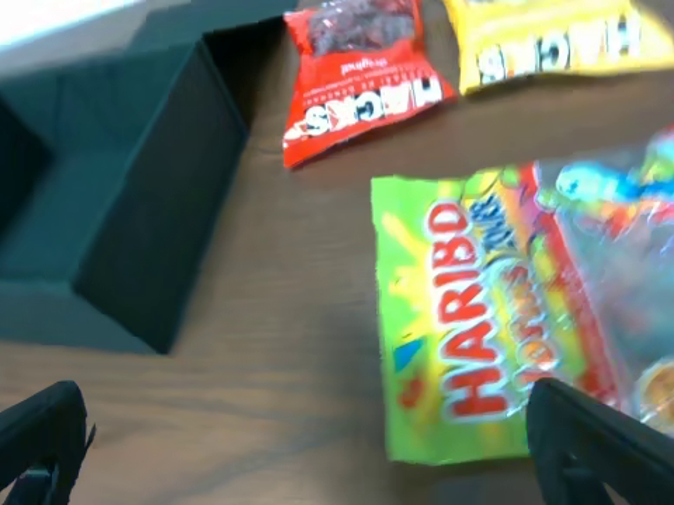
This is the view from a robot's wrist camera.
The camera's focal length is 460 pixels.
Compare the depth of the shiny Haribo bag at [507, 316] and the point at [391, 149]. Which is farther?
point at [391, 149]
What's the distance to the point at [641, 383] from the camera position? Answer in cm. Leave out the unit.
16.9
Taking the point at [426, 368] as the closer one, how much farther is the point at [385, 240]? Answer in cm. Leave out the unit.
3.8
Is it the case that the point at [156, 72] is closer to the camera than the point at [548, 277]? Write 1 for yes and 0 for no.
0
What's the camera depth reading for the point at [580, 257]? Answer in cm. Leave out the unit.
19.7
